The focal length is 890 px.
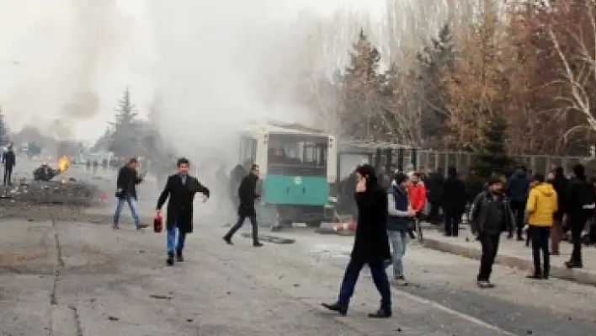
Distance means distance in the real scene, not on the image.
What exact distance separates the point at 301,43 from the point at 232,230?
40038 mm

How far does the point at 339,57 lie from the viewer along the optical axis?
61719 millimetres

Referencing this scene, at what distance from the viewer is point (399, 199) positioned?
504 inches

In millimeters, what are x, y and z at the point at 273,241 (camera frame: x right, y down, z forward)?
(-541, 1595, 19344)

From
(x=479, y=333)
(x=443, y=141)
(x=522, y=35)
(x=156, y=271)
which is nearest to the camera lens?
(x=479, y=333)

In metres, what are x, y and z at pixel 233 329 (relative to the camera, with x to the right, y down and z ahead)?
(-0.63, 1.57, 8.64)

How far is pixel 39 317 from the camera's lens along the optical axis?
8.75 metres

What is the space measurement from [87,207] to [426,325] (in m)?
20.6

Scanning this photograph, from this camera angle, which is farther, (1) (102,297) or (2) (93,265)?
(2) (93,265)

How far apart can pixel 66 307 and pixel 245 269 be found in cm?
459

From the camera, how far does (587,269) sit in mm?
15344

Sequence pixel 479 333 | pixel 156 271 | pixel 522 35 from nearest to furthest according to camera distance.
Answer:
1. pixel 479 333
2. pixel 156 271
3. pixel 522 35

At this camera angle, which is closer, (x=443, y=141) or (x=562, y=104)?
(x=562, y=104)

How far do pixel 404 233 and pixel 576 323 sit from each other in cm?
332

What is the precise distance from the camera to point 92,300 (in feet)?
32.9

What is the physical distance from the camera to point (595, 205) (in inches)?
707

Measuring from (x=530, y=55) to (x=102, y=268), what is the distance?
31.1 metres

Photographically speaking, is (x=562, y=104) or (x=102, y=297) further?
(x=562, y=104)

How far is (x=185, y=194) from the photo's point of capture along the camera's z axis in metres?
14.3

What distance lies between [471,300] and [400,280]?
1453mm

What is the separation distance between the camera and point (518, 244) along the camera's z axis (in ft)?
66.5

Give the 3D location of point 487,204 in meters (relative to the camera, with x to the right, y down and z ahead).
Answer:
(2.82, 0.54, 13.18)

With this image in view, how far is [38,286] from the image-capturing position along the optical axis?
35.6 ft
